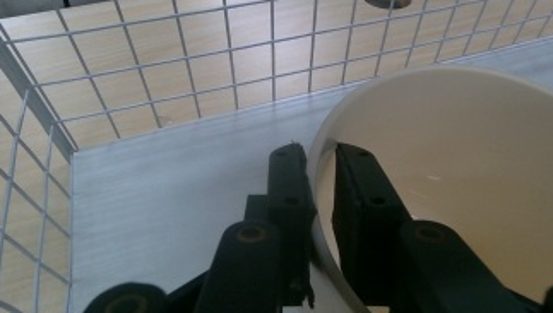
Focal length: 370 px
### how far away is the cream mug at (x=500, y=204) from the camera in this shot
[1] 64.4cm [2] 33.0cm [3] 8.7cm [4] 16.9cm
4

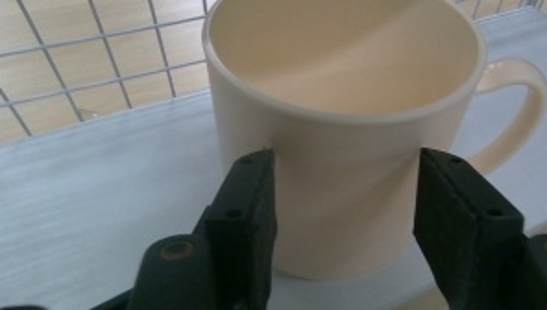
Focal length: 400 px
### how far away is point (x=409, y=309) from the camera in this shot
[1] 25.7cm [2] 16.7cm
2

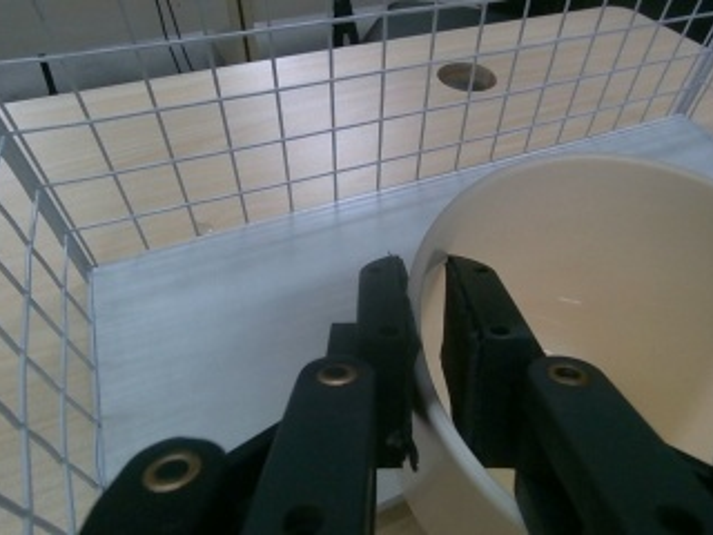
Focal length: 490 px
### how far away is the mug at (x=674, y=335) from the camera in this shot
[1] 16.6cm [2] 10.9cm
1

